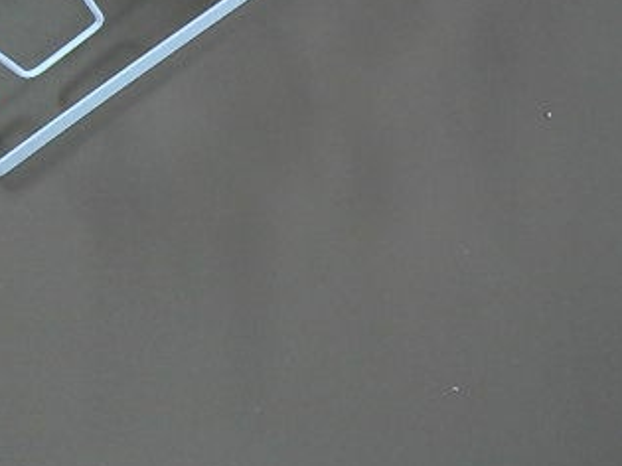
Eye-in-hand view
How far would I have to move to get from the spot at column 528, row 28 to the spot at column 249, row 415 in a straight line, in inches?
8.6
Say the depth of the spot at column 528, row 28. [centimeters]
42.1
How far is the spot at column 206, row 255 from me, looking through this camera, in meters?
0.429
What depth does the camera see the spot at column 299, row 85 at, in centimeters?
43.1
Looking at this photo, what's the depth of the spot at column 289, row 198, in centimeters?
42.7
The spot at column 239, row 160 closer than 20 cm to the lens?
no
